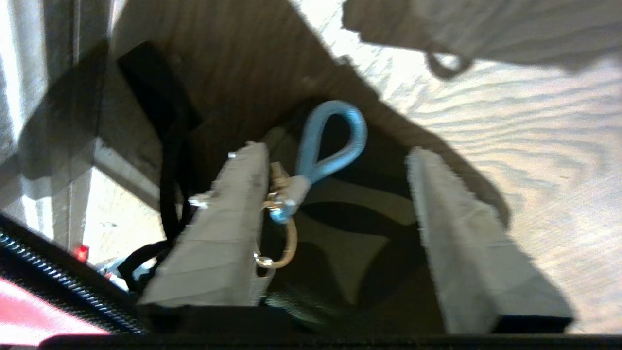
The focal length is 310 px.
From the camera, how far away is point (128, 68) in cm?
21.7

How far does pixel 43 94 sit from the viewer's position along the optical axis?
0.232 metres

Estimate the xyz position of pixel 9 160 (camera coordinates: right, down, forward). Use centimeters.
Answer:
(-25.0, -1.3, 25.5)

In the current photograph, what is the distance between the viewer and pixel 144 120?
0.294m

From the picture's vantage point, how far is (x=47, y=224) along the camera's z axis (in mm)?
368

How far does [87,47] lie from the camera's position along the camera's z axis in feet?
0.766

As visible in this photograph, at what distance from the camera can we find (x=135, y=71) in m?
0.215

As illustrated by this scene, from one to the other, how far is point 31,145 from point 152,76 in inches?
5.53

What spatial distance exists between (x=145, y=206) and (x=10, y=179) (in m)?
0.135

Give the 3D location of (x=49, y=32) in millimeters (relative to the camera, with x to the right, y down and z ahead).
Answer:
(-171, -93, 200)

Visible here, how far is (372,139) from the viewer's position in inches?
8.94

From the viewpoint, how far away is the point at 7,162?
254mm

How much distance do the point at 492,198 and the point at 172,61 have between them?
273mm

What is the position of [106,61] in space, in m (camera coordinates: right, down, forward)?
(-0.173, -0.096, 0.259)

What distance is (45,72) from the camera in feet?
0.719
